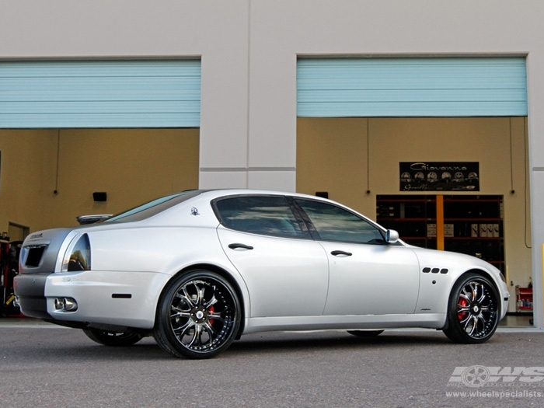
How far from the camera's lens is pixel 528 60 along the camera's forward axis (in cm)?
1045

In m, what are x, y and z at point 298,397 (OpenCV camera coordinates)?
(0.15, 1.05, 4.32)

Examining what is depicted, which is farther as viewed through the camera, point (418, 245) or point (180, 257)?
point (418, 245)

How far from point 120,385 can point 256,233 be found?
203 cm

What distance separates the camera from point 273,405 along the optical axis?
4.10 m

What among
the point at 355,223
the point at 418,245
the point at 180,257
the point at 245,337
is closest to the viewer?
the point at 180,257

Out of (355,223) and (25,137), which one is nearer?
(355,223)

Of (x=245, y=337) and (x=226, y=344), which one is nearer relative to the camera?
(x=226, y=344)

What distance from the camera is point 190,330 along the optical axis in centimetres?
588

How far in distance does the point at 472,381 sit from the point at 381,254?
6.83ft

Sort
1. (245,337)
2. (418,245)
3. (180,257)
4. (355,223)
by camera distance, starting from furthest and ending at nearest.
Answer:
(418,245)
(245,337)
(355,223)
(180,257)

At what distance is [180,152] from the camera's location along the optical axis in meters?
19.6

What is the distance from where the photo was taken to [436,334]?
8.69 m

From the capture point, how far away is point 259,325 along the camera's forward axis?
20.5 feet

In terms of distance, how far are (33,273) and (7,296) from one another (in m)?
9.89

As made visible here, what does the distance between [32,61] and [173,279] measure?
6.25 meters

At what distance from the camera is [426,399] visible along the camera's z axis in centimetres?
431

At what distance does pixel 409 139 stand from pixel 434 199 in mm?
1533

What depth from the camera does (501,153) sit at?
18703 mm

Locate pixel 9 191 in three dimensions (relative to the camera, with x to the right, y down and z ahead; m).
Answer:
(-5.90, -0.28, 17.99)

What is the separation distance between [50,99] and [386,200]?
9.83 metres

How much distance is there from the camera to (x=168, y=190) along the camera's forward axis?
19367 mm

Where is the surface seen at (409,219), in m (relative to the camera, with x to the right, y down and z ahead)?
(3.22, 0.37, 18.71)
